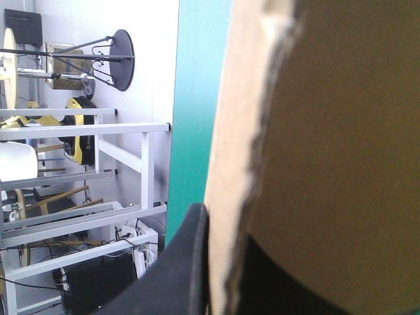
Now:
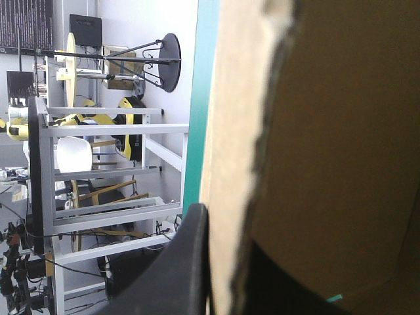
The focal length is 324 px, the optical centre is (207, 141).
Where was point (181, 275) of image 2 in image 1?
on the gripper
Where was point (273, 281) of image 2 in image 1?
on the gripper
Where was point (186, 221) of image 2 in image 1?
on the gripper
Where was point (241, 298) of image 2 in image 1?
on the gripper
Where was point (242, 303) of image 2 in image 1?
on the gripper
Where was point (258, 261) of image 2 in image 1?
on the gripper
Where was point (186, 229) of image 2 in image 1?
on the gripper
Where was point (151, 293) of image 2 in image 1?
on the gripper
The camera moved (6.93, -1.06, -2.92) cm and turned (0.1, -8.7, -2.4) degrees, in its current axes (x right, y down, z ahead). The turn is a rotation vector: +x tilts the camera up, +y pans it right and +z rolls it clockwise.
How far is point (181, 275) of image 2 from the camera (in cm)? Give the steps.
Same point in image 1: it moves with the camera, so can't triangulate
Depth by eye ~ 7.3 cm
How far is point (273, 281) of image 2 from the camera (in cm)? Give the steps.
Same point in image 1: it moves with the camera, so can't triangulate
Depth by eye ~ 6.9 cm
